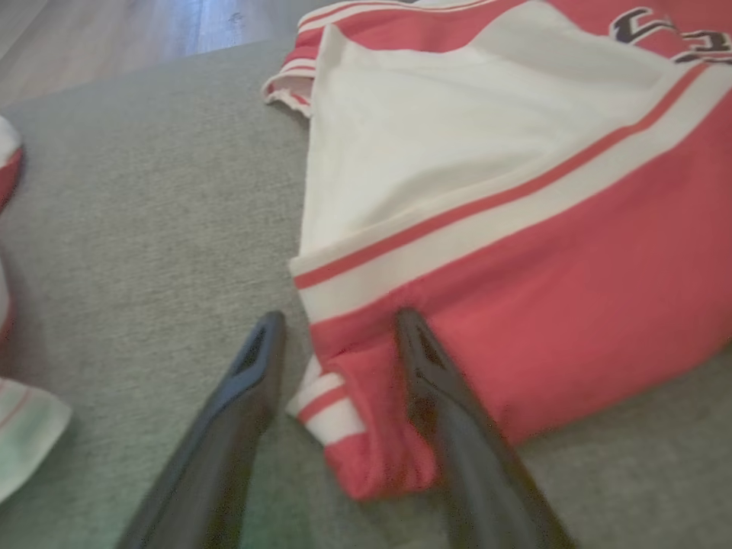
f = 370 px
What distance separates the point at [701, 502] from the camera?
Maybe 7.4 cm.

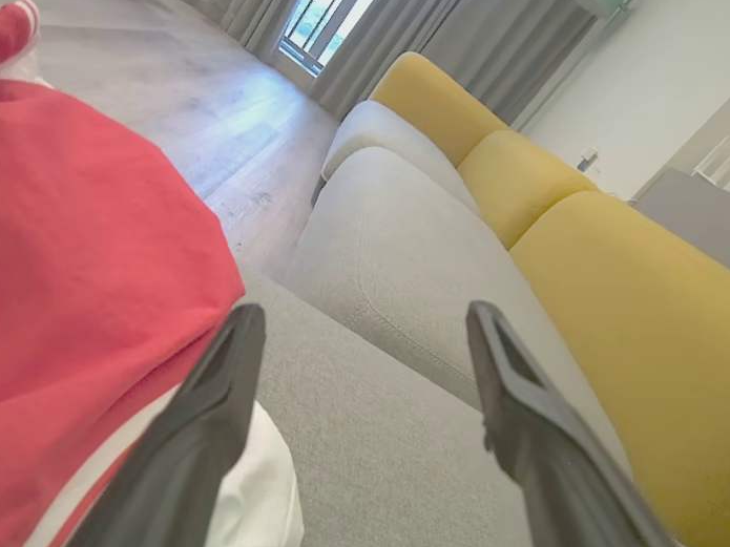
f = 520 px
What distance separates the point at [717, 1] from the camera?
Maybe 216.4 cm.

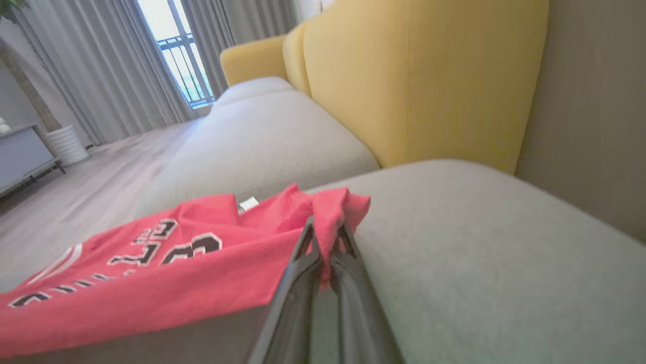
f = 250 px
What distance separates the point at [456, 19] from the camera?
Maybe 38.3 cm.

